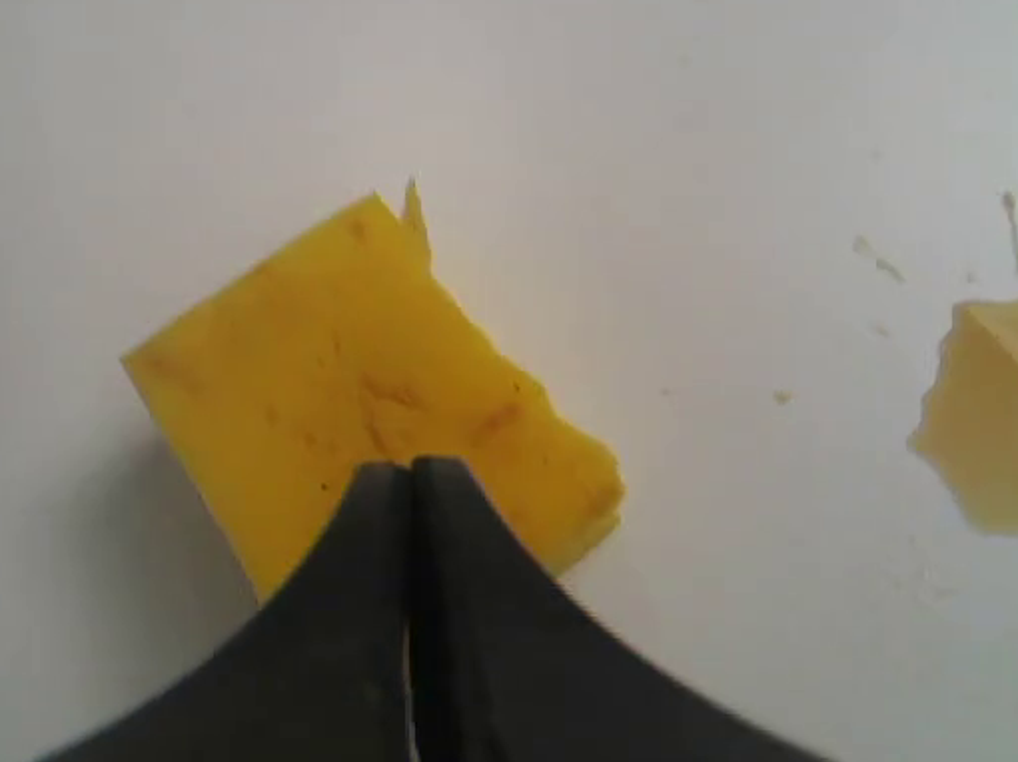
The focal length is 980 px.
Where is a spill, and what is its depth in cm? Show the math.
Position in the image: (991, 415)
Edges: (976, 300), (976, 527)
Size in pixels = 527 - 300 = 227 px
Actual size ≈ 7.4 cm
Distance = focal length × actual size / size in pixels = 980 × 7.4 / 227 = 31.9 cm
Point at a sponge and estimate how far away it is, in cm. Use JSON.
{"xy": [346, 376], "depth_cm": 28.4}
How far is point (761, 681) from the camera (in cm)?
29.5
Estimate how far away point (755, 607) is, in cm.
30.3
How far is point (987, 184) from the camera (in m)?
0.34
